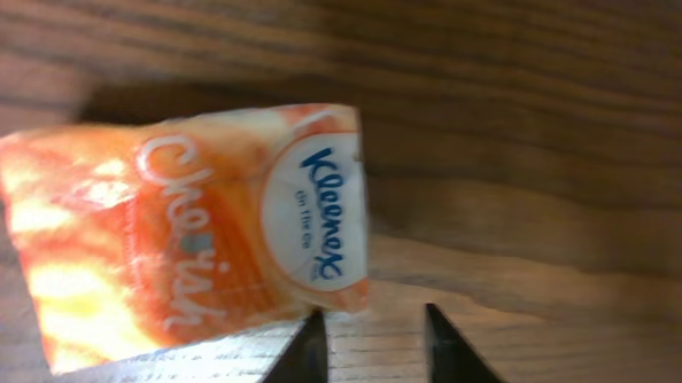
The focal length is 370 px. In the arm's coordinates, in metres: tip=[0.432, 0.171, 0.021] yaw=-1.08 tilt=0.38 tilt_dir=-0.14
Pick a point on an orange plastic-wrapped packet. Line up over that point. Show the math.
Orange plastic-wrapped packet: at (187, 225)
Going straight down, the gripper lands at: (344, 301)
Error right in the picture ~ -0.039 m
Error up in the picture ~ 0.032 m
Picture right, in the arm's axes = (cos(yaw), sin(yaw)) = (cos(-1.08), sin(-1.08)) = (0.471, -0.882)
Picture up, in the arm's axes = (-sin(yaw), cos(yaw)) = (0.882, 0.471)
Move = error right * picture right + error up * picture up = -0.039 * (0.471, -0.882) + 0.032 * (0.882, 0.471) = (0.010, 0.049) m
New position = tip + move = (0.432, 0.171) + (0.010, 0.049) = (0.442, 0.220) m
Distance to move = sqrt(0.010**2 + 0.049**2) = 0.050 m
Already lined up (within 0.02 m)? 0.050 >= 0.02, so no
